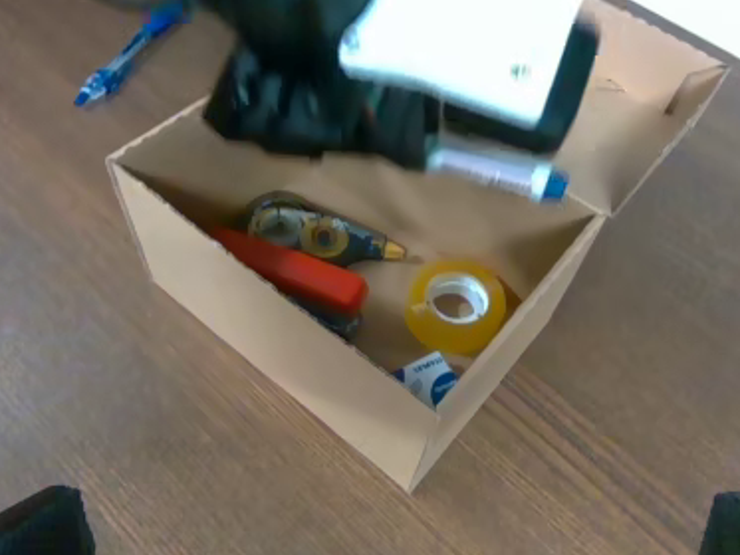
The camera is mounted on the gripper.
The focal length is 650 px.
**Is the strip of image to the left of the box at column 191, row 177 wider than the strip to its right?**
No

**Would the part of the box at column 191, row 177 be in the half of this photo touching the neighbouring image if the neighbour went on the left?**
Yes

